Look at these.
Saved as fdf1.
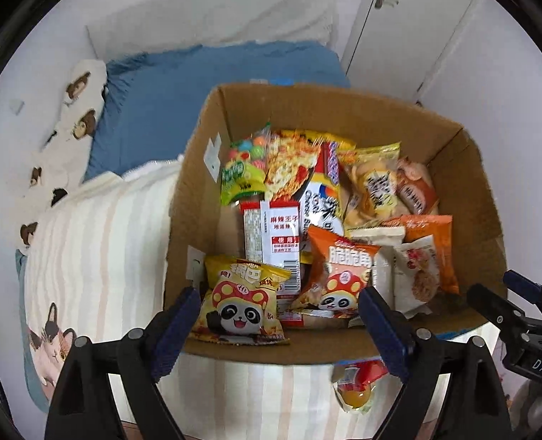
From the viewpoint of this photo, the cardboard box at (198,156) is 19.1 centimetres away.
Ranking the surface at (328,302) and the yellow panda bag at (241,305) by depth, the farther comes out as the surface at (328,302).
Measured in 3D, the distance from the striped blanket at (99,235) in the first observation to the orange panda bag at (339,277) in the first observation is 29.0 centimetres.
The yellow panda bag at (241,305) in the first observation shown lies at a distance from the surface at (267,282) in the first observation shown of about 3.4 centimetres.
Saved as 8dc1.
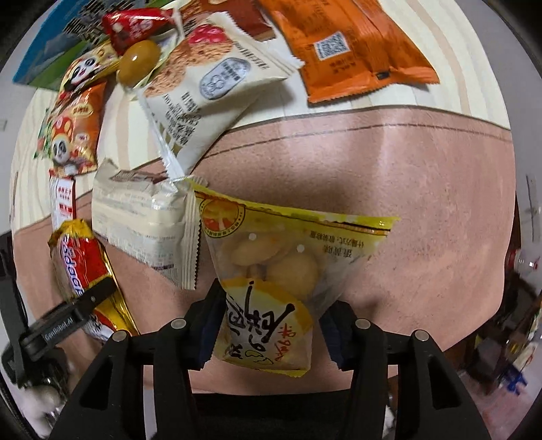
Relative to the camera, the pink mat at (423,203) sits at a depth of 10.3 centimetres.
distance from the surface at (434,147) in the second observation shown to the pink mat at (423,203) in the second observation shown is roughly 3.8 centimetres
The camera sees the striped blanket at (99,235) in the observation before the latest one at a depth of 22.1 centimetres.
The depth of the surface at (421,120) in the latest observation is 9.2 centimetres.
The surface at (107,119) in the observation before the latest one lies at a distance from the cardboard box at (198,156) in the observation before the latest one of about 97.4 centimetres.
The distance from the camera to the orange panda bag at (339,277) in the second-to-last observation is 18.0 centimetres.
